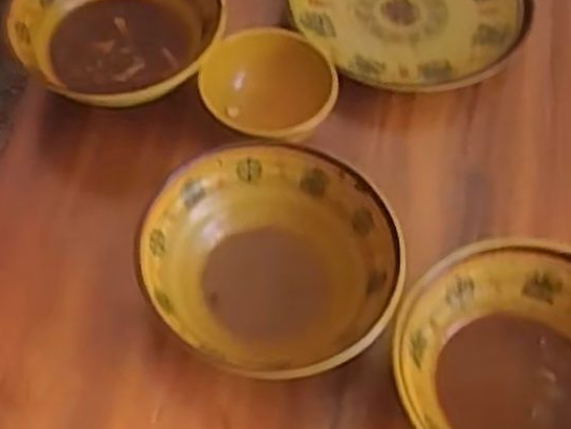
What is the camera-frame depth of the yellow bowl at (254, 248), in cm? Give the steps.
Opposite edges: (136, 258), (406, 258)
Physical span across the line of sight: about 19.9 cm
Apparent span = 406 - 136 = 270 px
Focal length: about 810 px
Depth = focal length * physical span / apparent span = 810 * 19.9 / 270 = 59.7 cm
